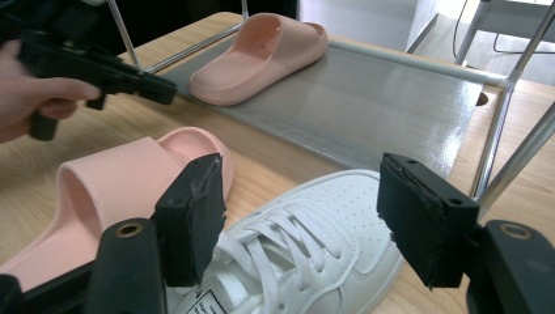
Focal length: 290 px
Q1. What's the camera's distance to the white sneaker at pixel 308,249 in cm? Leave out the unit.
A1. 15.5

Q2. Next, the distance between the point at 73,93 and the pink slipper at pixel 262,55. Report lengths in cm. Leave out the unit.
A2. 25.4

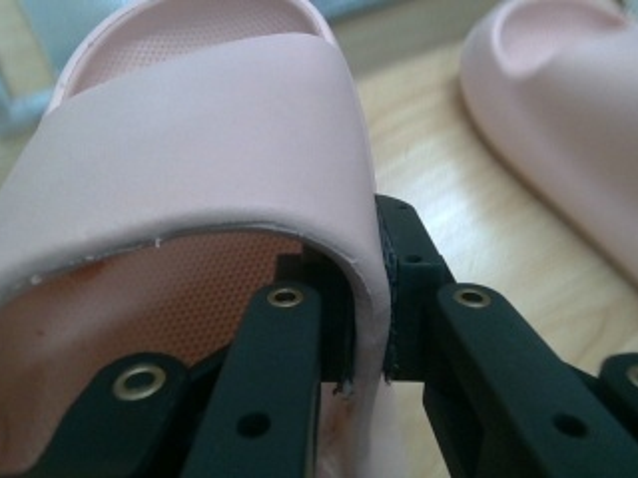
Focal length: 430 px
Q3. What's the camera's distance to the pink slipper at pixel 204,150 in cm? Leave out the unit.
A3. 8.1

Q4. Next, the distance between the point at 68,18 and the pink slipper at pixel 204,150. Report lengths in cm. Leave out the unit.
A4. 20.9

